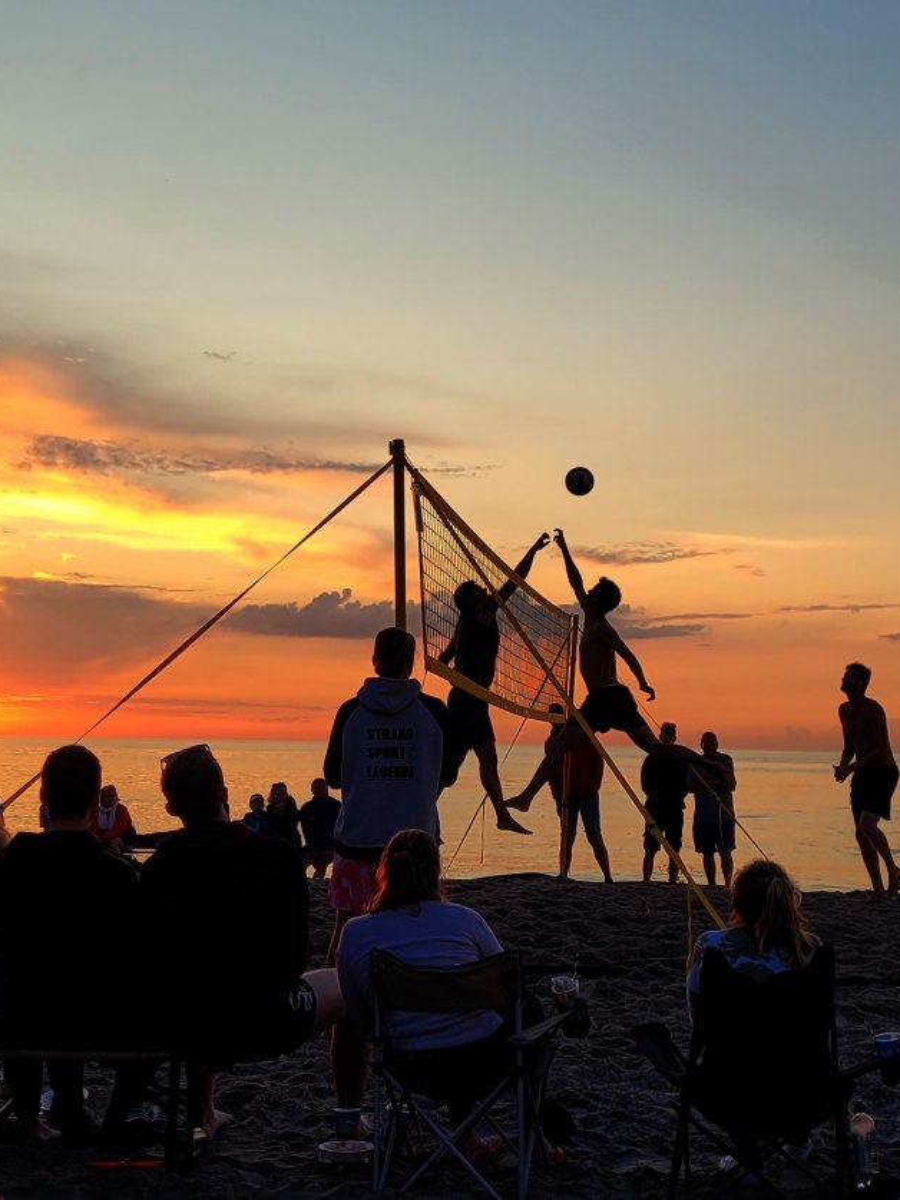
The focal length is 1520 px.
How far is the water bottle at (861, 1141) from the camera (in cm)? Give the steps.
Endpoints: (861, 1099), (862, 1185)
Real span ≈ 28.2 cm
Span in pixels = √((862 - 861)² + (1185 - 1099)²) = 86 px
Distance from the camera = focal length × real span / span in pixels = 1520 × 28.2 / 86 = 498.4 cm
